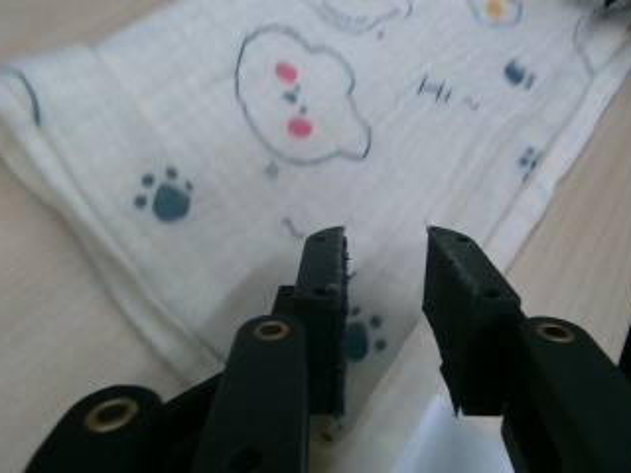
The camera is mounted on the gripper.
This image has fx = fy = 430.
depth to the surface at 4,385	10.7 centimeters.
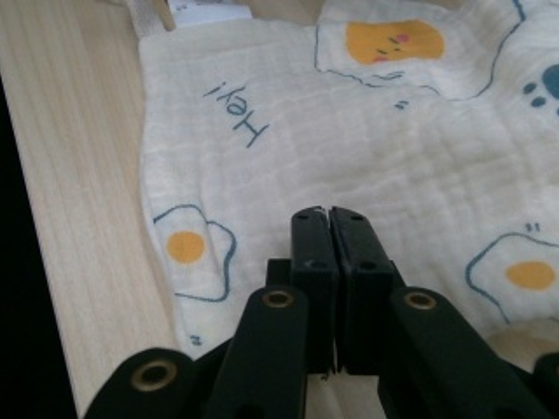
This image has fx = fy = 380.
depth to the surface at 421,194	10.2 centimeters.
